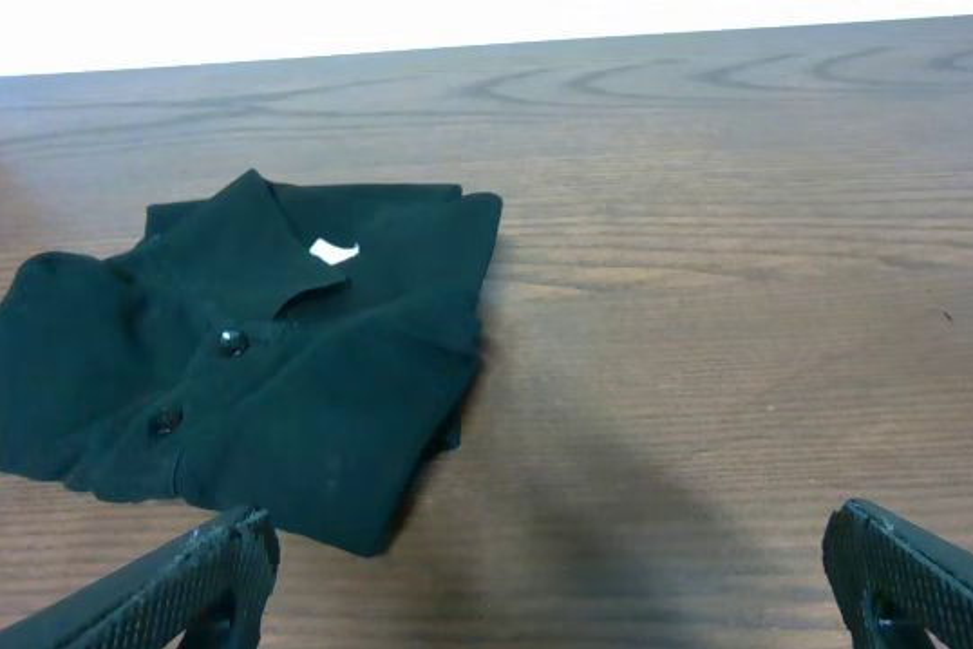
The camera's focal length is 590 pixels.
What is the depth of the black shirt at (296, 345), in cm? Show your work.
Real size ≈ 19.2 cm
Opposite edges: (12, 284), (473, 384)
Apparent size = sqrt((473 - 12)^2 + (384 - 284)^2) = 472 px
Distance = focal length * real size / apparent size = 590 * 19.2 / 472 = 24.0 cm
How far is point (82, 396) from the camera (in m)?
0.220
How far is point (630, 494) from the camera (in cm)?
23.8
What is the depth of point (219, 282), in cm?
26.5
